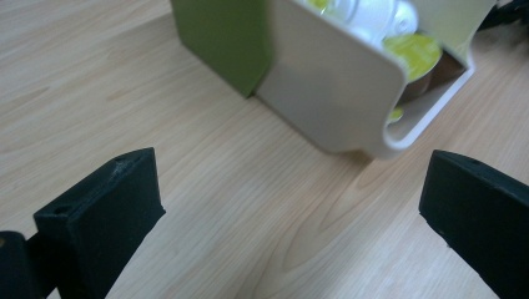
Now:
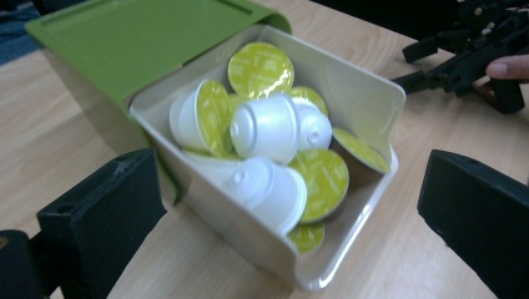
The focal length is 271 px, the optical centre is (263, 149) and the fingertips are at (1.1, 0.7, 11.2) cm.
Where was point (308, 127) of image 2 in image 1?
[398, 16]
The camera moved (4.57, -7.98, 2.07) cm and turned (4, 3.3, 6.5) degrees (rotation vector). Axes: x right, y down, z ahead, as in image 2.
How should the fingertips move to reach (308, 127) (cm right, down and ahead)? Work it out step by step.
Same point in image 1: (398, 16)
Lens distortion: small
Corrected for the turn = (398, 16) rotated by (-4, -3.3, -6.5) degrees = (361, 29)
Shift in y = 29 − 127 = -98 px
Pixels from centre = 29 − 149 = -120 px
Depth = (focal length × move down − pixels from centre × move ahead) / shift = (271 × (-7.98) − (-120) × 2.07) / (-98) = (-2162.58 − (-248.4)) / (-98) = -1914.18 / (-98) = 19.5 cm
Right of the camera = (x − centre x) × depth / focal length = (308 − 263) × 19.5 / 271 = 3.2 cm
Down from the camera = (y − centre y) × depth / focal length = (127 − 149) × 19.5 / 271 = -1.6 cm
Offset = (right, down, depth) − fingertips = (3.2, -1.6, 19.5) − (1.1, 0.7, 11.2) = (2.1, -2.3, 8.3) cm
Would the fingertips close on that exact spot? no
